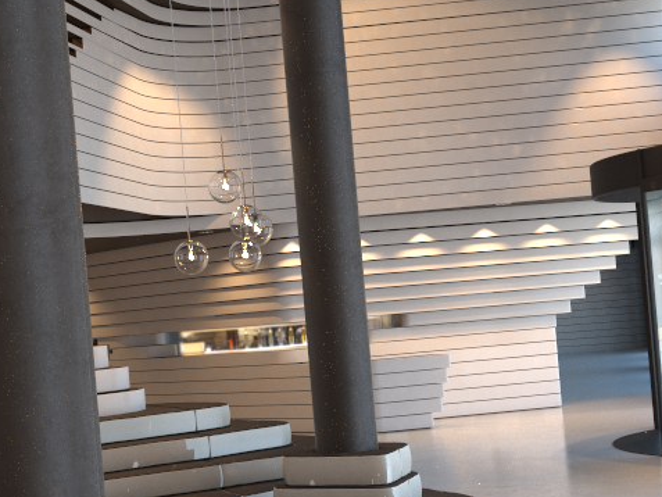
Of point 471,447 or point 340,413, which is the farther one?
point 471,447

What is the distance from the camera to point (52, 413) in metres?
3.01

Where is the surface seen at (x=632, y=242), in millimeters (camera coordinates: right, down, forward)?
(7458, -119, 31729)

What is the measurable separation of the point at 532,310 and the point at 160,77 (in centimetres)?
594

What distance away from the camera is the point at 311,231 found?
7.37m

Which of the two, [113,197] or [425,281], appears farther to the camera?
[425,281]

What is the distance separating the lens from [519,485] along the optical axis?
1022cm

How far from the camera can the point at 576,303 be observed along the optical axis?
3194cm

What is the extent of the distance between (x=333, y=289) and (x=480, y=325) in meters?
9.73

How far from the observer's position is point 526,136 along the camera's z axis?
15480 millimetres

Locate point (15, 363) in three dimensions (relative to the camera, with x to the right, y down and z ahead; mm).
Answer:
(-787, 286, 2990)

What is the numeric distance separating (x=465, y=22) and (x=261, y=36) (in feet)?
8.23

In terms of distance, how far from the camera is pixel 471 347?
17043 mm

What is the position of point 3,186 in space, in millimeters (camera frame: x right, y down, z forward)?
(-820, -156, 3014)

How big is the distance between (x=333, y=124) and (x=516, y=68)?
28.1ft

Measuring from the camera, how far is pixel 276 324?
16.6 m

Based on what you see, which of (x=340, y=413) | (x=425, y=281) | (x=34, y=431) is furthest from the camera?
(x=425, y=281)

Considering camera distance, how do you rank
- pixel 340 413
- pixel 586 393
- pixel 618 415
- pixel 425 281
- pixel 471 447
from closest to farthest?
pixel 340 413 → pixel 471 447 → pixel 618 415 → pixel 425 281 → pixel 586 393

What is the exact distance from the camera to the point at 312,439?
9.72 m

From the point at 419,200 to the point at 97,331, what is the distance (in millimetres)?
5715

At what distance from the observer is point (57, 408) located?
3.02 meters

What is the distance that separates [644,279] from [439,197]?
2.87 metres

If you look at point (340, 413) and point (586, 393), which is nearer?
point (340, 413)
